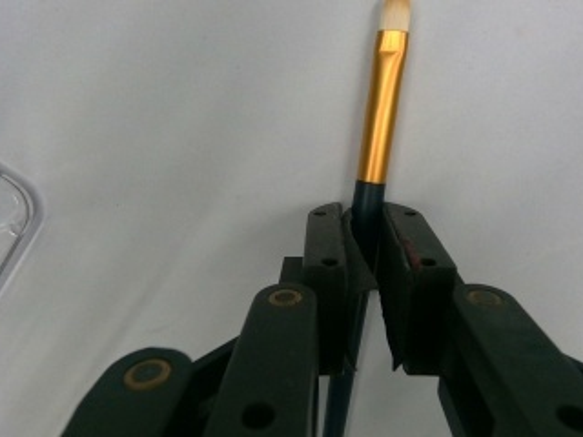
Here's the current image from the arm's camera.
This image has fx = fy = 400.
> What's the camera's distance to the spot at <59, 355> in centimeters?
12.1 cm
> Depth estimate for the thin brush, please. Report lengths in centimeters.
9.8 cm
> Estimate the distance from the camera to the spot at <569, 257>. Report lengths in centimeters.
10.3 cm
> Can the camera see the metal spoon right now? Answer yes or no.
no
